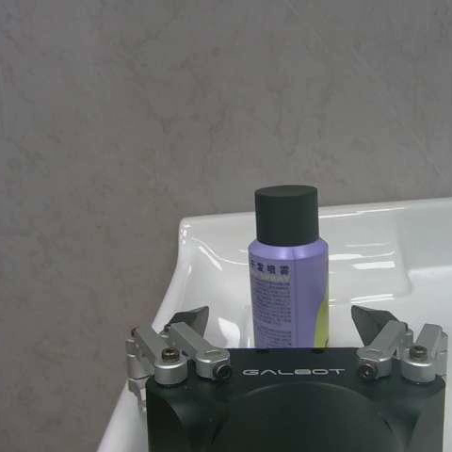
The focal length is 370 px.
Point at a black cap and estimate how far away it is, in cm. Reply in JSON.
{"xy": [286, 207], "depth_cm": 18.8}
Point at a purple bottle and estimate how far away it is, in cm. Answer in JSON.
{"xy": [289, 253], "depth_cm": 18.9}
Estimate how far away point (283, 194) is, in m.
0.192
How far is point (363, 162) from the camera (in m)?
0.375
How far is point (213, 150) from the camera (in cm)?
36.3
